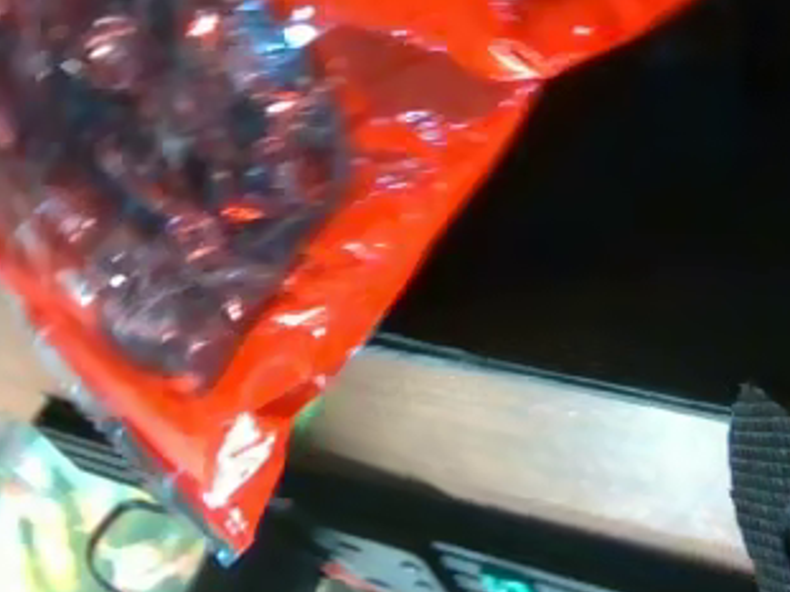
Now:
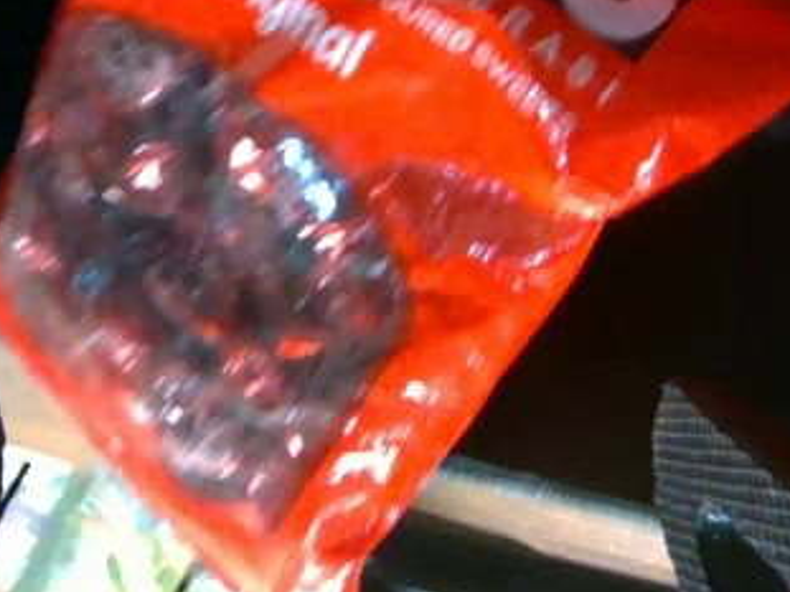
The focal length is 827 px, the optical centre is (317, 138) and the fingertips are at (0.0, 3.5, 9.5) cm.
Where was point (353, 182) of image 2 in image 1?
[309, 47]
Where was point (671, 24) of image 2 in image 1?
out of view
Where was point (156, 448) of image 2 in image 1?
[97, 317]
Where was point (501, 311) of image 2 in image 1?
[441, 169]
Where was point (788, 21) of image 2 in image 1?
out of view
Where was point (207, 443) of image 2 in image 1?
[148, 308]
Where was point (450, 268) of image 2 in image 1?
[395, 129]
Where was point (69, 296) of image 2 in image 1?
[20, 168]
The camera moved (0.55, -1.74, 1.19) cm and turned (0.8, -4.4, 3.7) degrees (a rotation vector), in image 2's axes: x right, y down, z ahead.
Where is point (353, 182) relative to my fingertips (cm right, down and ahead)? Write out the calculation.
Match in image 1: (309, 47)
Lens distortion: small
Corrected for the turn = (309, 47) rotated by (-0.8, 4.4, -3.7) degrees = (367, 57)
Shift in y = 57 - 182 = -125 px
Pixels from centre = 57 - 138 = -81 px
Depth = (focal length * move down - pixels from centre * move ahead) / shift = (827 * (-1.74) - (-81) * 1.19) / (-125) = (-1438.98 - (-96.39)) / (-125) = -1342.59 / (-125) = 10.7 cm
Right of the camera = (x - centre x) * depth / focal length = (353 - 317) * 10.7 / 827 = 0.5 cm
Down from the camera = (y - centre y) * depth / focal length = (182 - 138) * 10.7 / 827 = 0.6 cm
From the fingertips = (right, down, depth) - fingertips = (0.5, 0.6, 10.7) - (0.0, 3.5, 9.5) = (0.5, -2.9, 1.2) cm
Between the fingers? no
